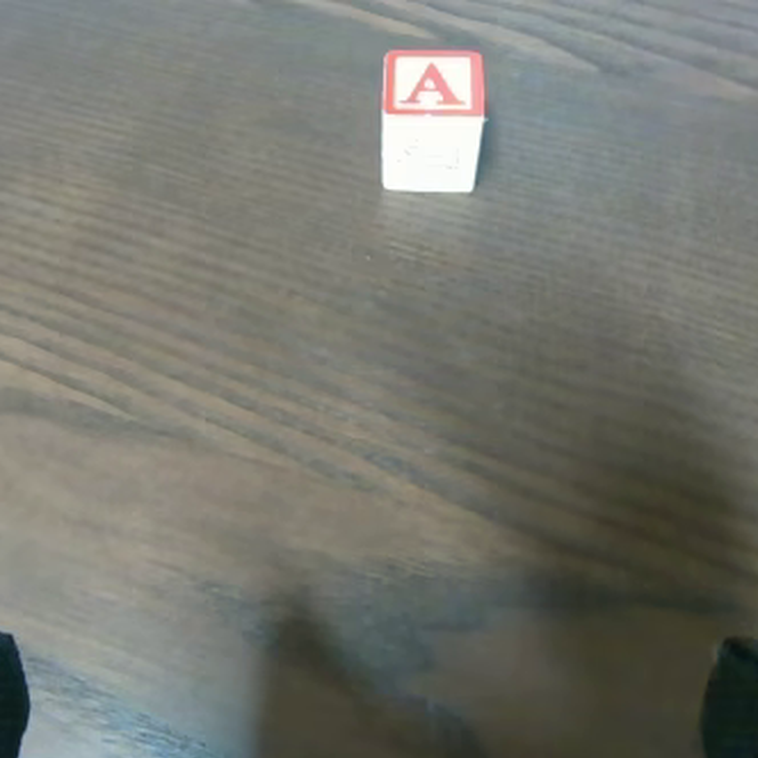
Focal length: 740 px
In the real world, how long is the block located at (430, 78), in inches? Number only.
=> 1.6
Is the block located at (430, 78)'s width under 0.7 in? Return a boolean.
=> False
